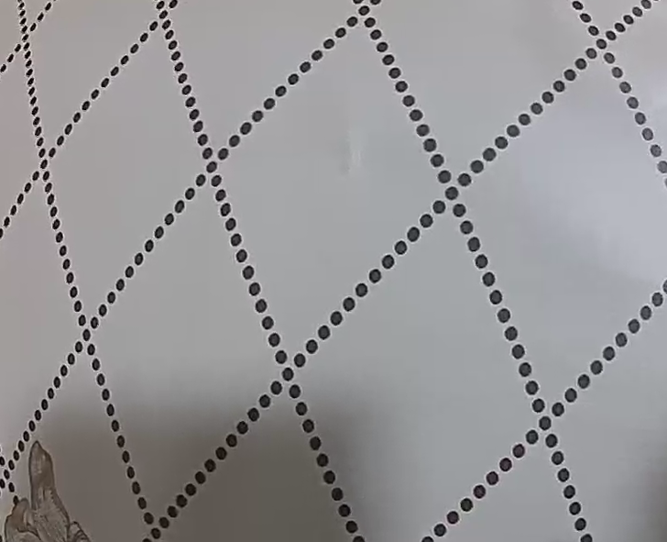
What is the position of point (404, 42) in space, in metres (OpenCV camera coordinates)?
(0.023, -0.085, 0.195)

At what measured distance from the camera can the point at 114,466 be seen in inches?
8.35

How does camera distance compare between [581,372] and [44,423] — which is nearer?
[581,372]

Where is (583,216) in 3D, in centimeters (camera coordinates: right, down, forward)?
(7.9, -2.0, 16.8)

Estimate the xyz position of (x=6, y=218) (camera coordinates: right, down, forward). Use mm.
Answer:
(-161, -33, 243)

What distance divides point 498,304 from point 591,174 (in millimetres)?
54

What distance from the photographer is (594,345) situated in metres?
0.162

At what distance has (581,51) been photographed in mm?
175

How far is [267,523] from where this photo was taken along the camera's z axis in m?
0.193

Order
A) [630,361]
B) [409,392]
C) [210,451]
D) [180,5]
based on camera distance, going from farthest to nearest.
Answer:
[180,5] → [210,451] → [409,392] → [630,361]

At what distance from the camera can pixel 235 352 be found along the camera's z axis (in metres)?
0.204

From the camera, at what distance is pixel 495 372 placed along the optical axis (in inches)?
6.74

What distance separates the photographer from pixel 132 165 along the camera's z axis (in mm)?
227

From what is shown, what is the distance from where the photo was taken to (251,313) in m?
0.204

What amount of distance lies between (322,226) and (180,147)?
73 millimetres

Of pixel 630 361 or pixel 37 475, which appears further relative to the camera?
pixel 37 475

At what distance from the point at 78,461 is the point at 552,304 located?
201 mm

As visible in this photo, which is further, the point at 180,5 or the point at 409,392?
the point at 180,5

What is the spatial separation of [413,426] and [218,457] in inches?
3.02

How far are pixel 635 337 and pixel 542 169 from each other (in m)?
0.063

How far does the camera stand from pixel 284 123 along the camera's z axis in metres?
0.208

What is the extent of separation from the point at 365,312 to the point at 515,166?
7.0 centimetres

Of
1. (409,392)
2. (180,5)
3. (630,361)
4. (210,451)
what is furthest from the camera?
(180,5)
